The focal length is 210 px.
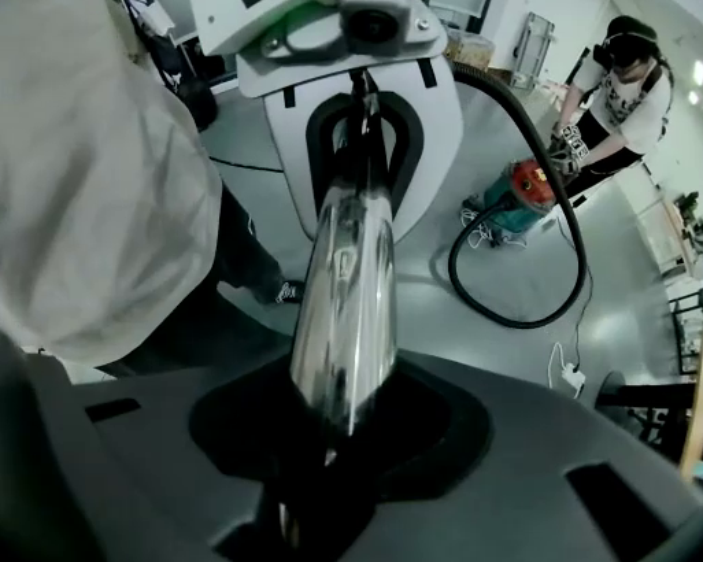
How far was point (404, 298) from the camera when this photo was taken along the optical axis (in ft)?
3.32

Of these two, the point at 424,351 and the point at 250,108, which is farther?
the point at 250,108

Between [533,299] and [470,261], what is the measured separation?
0.48m

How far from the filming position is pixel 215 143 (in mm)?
1249

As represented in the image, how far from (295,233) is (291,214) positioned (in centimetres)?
13.0

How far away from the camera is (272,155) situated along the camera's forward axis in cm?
121.9

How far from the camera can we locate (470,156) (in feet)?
4.20

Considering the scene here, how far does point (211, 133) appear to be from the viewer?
4.197 feet

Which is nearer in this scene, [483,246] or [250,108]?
[483,246]

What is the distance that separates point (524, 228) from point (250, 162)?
178.3 cm

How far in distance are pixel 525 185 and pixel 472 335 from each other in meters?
0.76

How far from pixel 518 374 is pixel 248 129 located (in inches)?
96.42

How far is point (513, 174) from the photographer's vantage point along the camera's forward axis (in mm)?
784

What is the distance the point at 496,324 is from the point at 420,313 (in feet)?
1.44

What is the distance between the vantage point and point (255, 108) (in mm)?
1356

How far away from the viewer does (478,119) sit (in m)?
1.42

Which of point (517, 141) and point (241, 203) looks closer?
point (241, 203)

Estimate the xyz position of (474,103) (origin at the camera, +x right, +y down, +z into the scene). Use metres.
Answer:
(1.318, -1.773, 1.503)

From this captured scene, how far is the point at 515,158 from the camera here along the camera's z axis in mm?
1321

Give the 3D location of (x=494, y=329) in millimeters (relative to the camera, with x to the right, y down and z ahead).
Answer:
(740, 272, 980)

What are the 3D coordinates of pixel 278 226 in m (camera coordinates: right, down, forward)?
(-0.405, -0.295, 1.088)
